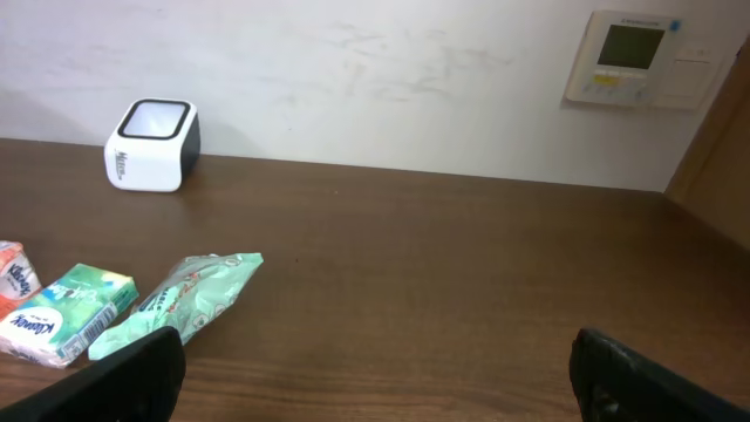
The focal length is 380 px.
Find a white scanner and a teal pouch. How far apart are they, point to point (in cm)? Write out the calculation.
White scanner: pixel (154, 144), depth ≈ 47.3 cm
Teal pouch: pixel (177, 306), depth ≈ 26.9 cm
Offset across the image ≈ 20.2 cm
Depth offset = 47.3 - 26.9 = 20.4 cm
Distance = sqrt(offset across the image^2 + depth offset^2) = sqrt(20.2^2 + 20.4^2) = 28.7 cm
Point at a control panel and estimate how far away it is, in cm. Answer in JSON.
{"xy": [633, 59], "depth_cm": 59.4}
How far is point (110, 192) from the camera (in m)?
0.480
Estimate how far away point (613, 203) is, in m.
0.625
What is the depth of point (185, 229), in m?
0.427
